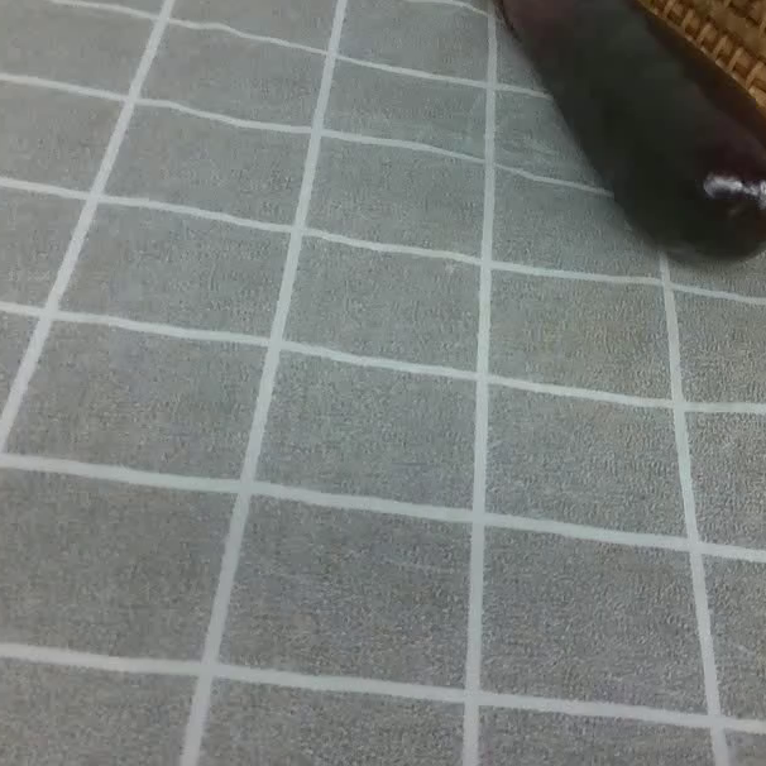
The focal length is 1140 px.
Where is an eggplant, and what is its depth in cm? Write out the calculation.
Pixel: (673, 132)
Opposite edges: (562, 117), (682, 37)
Apparent span = √((682 - 562)² + (117 - 37)²) = 144 px
True span ≈ 4.0 cm
Depth = focal length × true span / apparent span = 1140 × 4.0 / 144 = 31.7 cm
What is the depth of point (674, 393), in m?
0.29
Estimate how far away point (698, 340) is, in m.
0.30
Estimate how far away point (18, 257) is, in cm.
26.2
